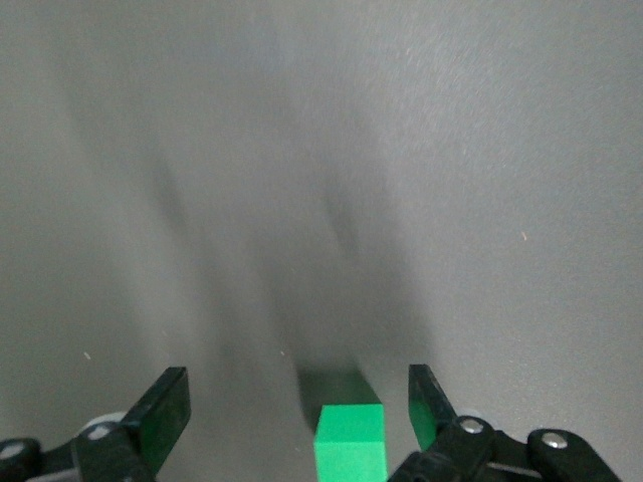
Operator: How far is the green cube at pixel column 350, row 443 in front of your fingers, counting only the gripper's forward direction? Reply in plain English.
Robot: Along the tool axis, the green cube at pixel column 350, row 443 sits beyond the tool tip by 2.6 cm.
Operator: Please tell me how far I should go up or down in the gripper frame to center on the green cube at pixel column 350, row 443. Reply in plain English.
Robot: The up/down move of the end effector in its own frame that lines it up with the green cube at pixel column 350, row 443 is 3.9 cm down.
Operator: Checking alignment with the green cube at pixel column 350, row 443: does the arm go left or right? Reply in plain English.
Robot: From the hand's current position, the green cube at pixel column 350, row 443 is to the right.
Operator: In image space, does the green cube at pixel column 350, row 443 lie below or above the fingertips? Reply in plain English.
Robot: The green cube at pixel column 350, row 443 appears below the fingertips in the 2D image.
